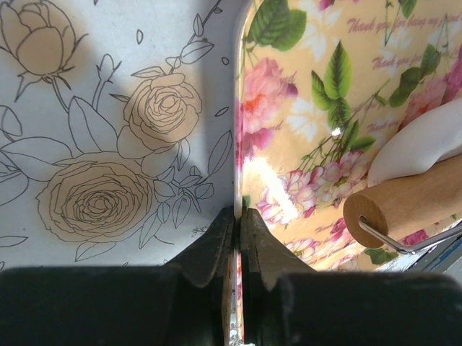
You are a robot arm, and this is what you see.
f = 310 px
Question: Suppose the image is cut in two down the middle and only the right piece is saved. Is the smooth white dough in the saved piece?
Answer: Yes.

Question: If air were blown at the wooden handle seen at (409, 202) from the outside inward toward the photo's middle, which way would the wooden handle be pushed, right or left?
Answer: Left.

Question: A card covers exactly one half of the image, left or right. Which half must it be if the wooden handle is showing?
Answer: Left.

